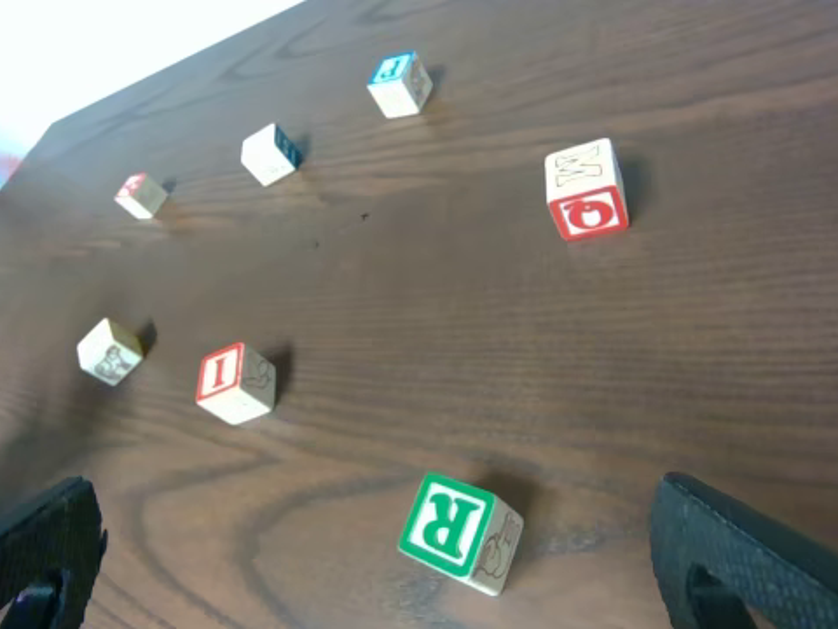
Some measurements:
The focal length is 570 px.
Aligning the claw with the green-edged cube in the end effector's frame takes 1 inch right and 3 inches down.
For the TCP to aim directly at the red-edged block located at (583, 168), the required in-plane correction is 4 inches right and 1 inch up.
The approach depth from the fingertips to the red-edged block located at (583, 168) is about 7 inches.
